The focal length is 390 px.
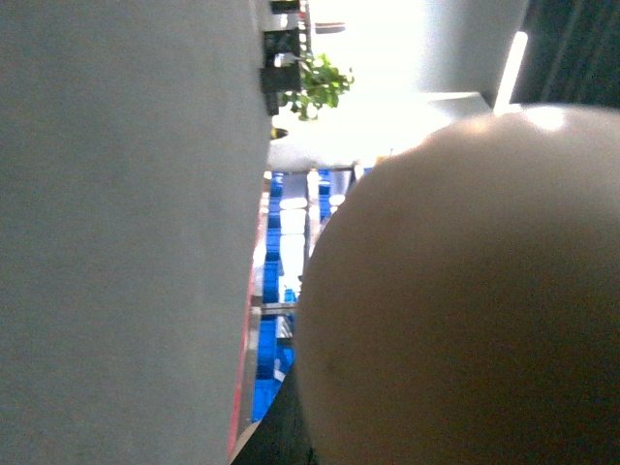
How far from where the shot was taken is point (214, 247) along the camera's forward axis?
2.063 feet

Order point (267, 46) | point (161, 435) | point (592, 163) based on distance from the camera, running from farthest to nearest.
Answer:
point (267, 46) → point (161, 435) → point (592, 163)

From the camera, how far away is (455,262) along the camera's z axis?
6.5 centimetres

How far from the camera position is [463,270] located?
0.06 m

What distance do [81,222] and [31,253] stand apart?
5.5 cm

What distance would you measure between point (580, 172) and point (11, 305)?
27.6cm

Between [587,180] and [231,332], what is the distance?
69.0cm

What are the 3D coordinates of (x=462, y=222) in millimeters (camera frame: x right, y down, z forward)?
(25, -3, 67)

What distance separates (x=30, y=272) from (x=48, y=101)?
116 millimetres

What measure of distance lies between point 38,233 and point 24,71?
0.332 feet

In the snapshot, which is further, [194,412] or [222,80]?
[222,80]

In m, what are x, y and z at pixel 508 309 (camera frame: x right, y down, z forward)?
(0.030, 0.011, 0.061)

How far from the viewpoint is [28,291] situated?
9.25 inches

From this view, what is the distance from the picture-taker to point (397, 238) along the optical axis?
0.233 feet

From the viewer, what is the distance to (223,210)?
697 mm

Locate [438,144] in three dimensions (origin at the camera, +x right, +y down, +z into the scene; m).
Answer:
(0.024, -0.019, 0.077)

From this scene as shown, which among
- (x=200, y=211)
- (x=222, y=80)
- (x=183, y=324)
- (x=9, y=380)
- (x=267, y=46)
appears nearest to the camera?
(x=9, y=380)

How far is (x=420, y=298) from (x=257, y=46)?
1324mm

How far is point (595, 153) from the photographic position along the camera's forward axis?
2.65 inches

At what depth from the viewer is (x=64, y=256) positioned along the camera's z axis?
267 millimetres

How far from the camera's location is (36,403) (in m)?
0.23

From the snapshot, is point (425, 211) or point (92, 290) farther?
point (92, 290)

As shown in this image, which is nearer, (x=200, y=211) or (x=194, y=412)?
(x=194, y=412)
